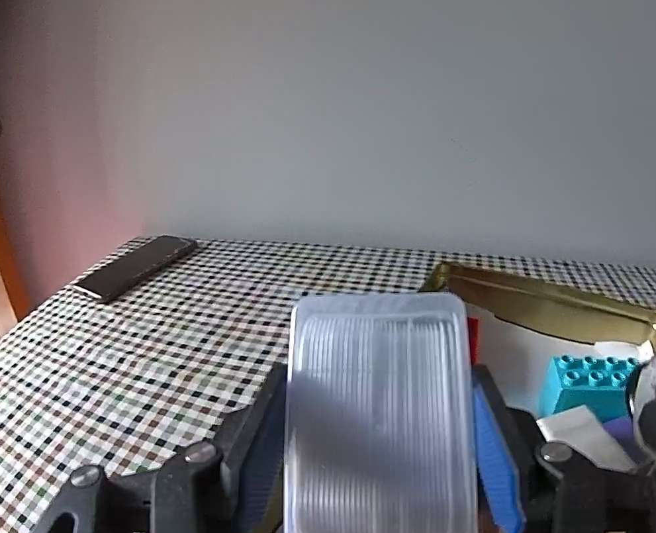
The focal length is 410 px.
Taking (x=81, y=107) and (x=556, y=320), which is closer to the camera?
(x=556, y=320)

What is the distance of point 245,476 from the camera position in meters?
0.074

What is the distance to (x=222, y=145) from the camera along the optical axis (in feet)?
1.637

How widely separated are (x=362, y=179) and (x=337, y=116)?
3.21 inches

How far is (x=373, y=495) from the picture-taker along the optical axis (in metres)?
0.091

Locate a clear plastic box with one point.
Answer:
[379, 427]

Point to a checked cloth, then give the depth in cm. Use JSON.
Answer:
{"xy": [91, 381], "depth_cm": 26.5}

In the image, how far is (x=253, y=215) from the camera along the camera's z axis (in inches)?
20.81

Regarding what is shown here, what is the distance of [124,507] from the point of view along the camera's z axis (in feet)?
0.218

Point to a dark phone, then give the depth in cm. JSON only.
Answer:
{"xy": [134, 266], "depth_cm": 43.9}

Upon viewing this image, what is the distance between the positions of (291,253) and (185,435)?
0.921 ft

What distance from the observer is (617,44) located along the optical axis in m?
0.326

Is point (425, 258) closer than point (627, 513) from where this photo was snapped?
No

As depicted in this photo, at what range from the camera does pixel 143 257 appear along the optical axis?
18.00 inches

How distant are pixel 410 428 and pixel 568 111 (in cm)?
43.7

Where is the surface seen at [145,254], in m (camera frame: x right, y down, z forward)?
(-0.226, -0.015, 0.465)

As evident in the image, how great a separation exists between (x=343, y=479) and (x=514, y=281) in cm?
24.7

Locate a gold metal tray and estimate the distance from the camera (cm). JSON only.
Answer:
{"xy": [555, 300], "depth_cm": 27.6}

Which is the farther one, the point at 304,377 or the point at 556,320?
the point at 556,320

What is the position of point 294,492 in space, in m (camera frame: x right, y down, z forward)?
(-0.010, 0.058, 0.093)

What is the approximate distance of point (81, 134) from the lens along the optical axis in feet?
1.773
